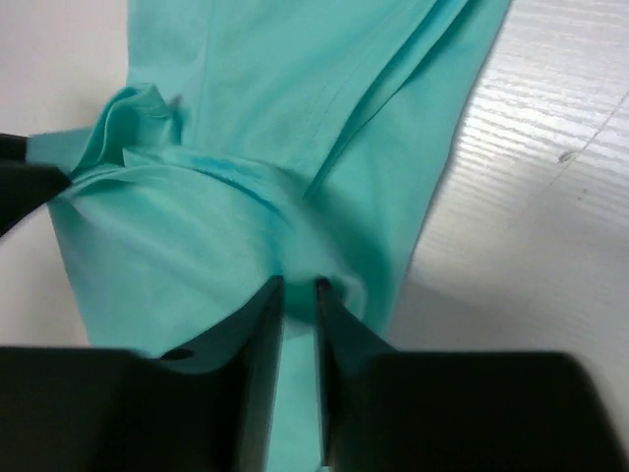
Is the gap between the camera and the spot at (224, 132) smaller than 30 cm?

Yes.

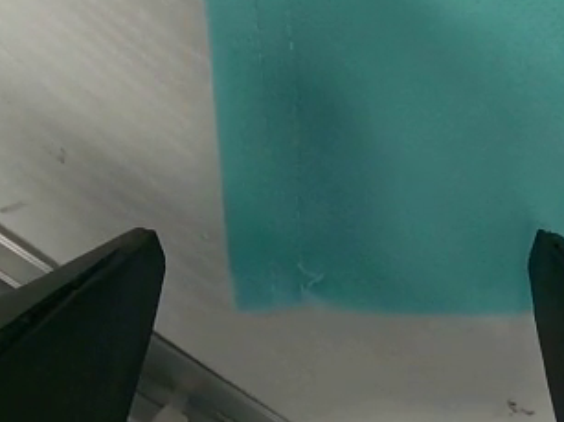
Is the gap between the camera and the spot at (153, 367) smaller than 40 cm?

Yes.

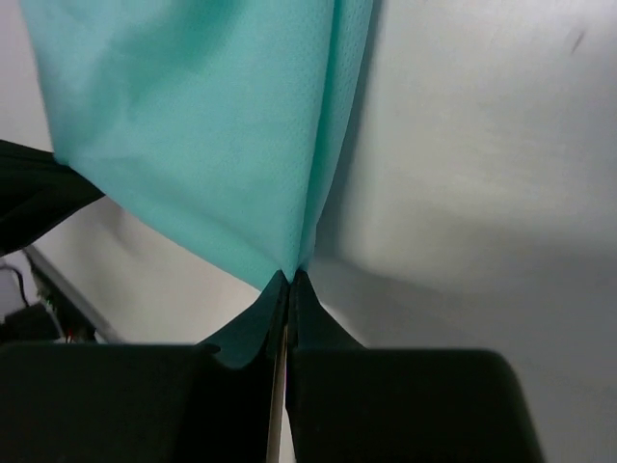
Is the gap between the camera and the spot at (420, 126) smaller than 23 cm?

Yes.

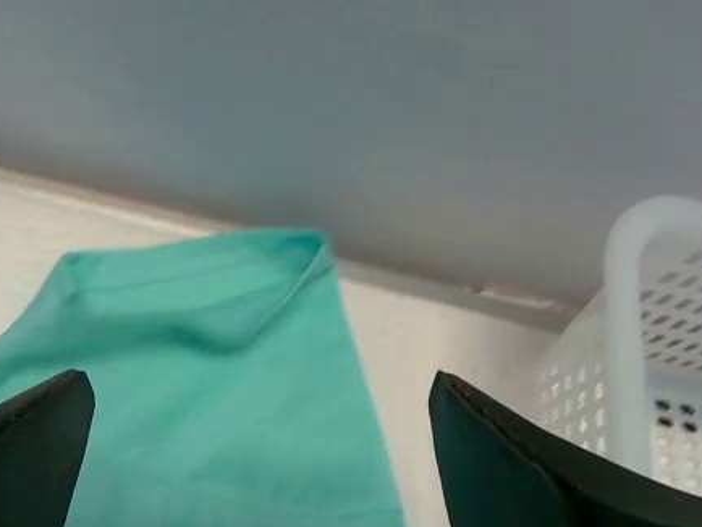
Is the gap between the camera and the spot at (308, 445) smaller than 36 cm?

Yes.

